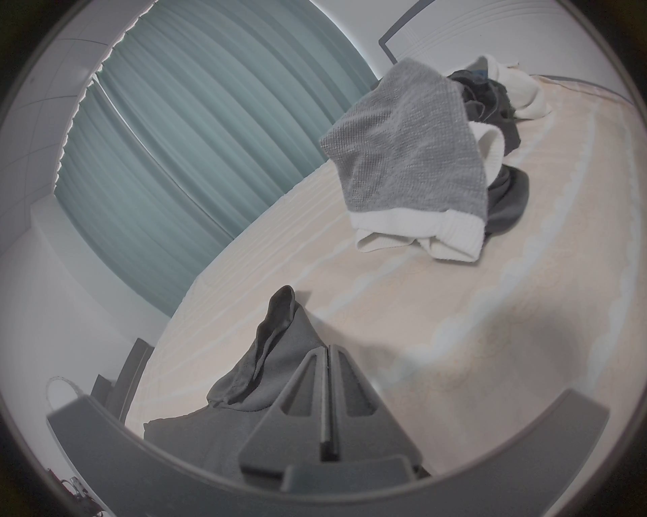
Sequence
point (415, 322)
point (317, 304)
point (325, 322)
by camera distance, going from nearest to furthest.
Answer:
1. point (415, 322)
2. point (325, 322)
3. point (317, 304)

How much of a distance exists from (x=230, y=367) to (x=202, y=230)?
152.8 centimetres

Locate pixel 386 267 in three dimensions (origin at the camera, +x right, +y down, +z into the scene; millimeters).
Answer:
(56, 8, 149)

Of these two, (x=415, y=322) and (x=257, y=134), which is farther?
(x=257, y=134)

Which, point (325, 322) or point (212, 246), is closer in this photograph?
point (325, 322)

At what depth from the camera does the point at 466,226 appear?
0.296 feet

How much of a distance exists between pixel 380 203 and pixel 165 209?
1.785 meters

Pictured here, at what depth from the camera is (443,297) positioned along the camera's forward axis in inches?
3.95

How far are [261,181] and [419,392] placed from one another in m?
1.413

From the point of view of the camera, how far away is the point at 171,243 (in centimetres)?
134.0

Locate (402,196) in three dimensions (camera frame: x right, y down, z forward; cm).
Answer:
(6.8, -5.3, 13.8)

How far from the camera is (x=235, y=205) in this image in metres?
1.276

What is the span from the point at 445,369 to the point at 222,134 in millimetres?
1525

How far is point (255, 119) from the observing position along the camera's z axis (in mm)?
976

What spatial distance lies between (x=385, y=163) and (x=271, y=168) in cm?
124.2

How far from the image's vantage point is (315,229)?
0.308 m

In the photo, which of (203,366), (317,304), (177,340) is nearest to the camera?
(317,304)

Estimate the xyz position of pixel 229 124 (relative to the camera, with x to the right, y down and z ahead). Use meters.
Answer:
(-0.664, -0.945, 0.953)

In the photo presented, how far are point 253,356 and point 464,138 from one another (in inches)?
9.84

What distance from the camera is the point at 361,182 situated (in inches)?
7.41

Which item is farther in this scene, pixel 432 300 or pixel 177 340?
pixel 177 340

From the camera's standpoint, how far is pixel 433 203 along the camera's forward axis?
0.111 metres

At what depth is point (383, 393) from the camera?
8.3 centimetres
